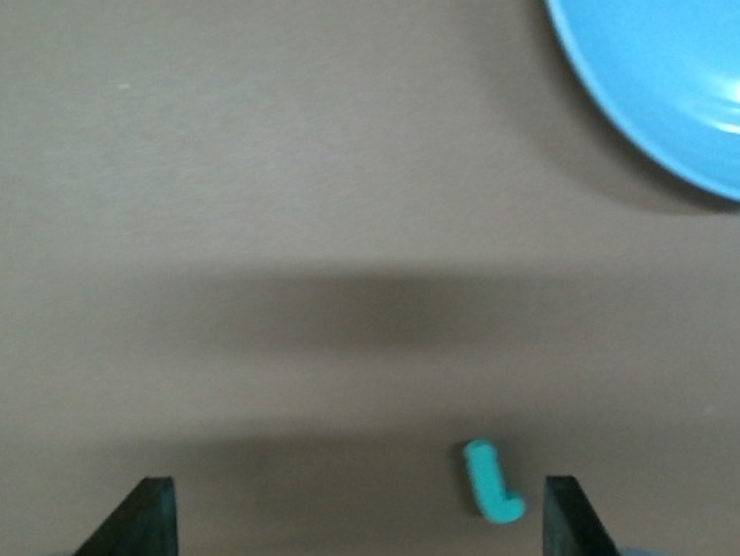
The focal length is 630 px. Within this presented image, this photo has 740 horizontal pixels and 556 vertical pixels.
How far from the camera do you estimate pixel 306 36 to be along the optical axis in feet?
0.745

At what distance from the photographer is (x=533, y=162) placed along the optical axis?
0.783 ft

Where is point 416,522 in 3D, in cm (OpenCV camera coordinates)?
(1.8, 9.5, 24.7)

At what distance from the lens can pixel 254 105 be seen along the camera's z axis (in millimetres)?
228

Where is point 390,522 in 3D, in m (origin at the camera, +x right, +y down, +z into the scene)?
(0.008, 0.095, 0.246)

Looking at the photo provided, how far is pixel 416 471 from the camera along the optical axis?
9.65 inches

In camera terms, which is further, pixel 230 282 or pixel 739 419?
pixel 739 419

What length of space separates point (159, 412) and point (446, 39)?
0.175m

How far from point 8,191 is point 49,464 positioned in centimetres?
9.9

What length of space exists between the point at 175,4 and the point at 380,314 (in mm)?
135

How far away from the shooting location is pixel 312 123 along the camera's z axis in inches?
9.06

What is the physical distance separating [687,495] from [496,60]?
19.4cm

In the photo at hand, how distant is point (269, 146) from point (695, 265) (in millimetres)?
176

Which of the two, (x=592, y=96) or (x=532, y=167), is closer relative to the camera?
(x=592, y=96)

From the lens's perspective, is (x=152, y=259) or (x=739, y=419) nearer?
(x=152, y=259)

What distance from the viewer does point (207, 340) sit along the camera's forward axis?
0.233m

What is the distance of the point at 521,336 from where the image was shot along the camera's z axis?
244mm

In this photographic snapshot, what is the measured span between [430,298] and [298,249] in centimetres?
5.3

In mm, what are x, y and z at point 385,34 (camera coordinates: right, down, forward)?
(6, -91, 230)

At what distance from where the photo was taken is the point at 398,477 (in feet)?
0.803

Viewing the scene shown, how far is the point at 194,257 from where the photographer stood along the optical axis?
0.757 feet
